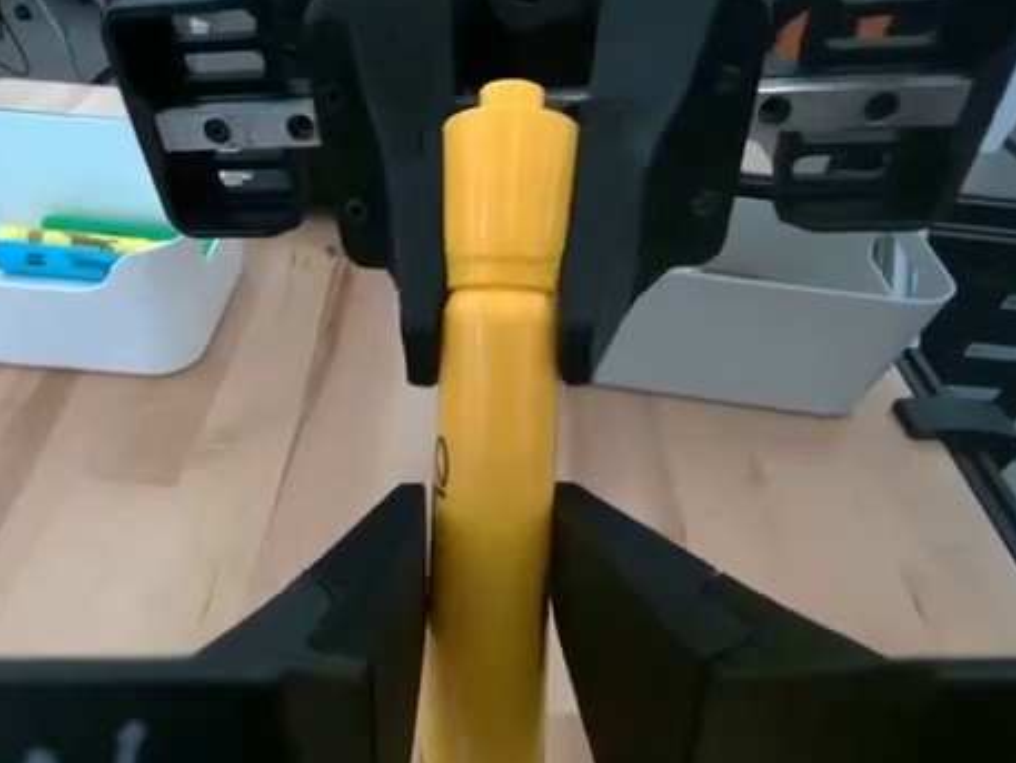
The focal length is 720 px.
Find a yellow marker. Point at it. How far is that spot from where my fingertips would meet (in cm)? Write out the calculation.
Where the fingertips would meet: pixel (493, 522), depth ≈ 11.0 cm
Yellow marker: pixel (512, 141), depth ≈ 9.9 cm
Forward = object depth - fingertip depth = 9.9 - 11.0 = -1.1 cm
Right of the fingertips ≈ 0.2 cm
Down from the fingertips ≈ -5.4 cm
Total distance = √(forward² + right² + down²) = √((-1.1)² + 0.2² + (-5.4)²) = 5.5 cm
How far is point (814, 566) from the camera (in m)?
0.32
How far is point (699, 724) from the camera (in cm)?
6.0
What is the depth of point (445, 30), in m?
0.12
